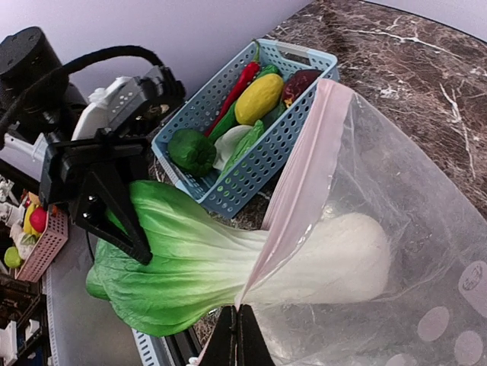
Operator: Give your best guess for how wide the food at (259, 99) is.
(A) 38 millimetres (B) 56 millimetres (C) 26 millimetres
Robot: (B) 56 millimetres
